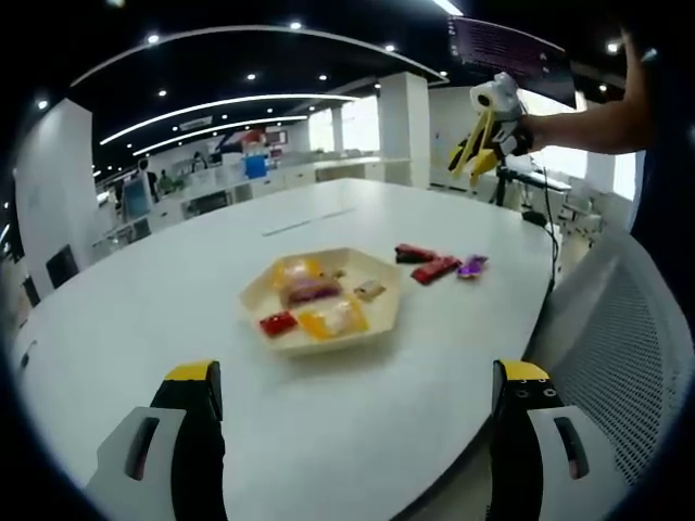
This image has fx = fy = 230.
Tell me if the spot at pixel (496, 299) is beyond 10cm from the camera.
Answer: yes
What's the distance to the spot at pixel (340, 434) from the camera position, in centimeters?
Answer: I'd say 14.9cm.
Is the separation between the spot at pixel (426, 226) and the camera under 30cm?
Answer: no
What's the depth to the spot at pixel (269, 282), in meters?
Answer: Roughly 0.319m from the viewpoint.
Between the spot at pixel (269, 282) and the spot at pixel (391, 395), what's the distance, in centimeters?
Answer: The distance is about 22.8cm.
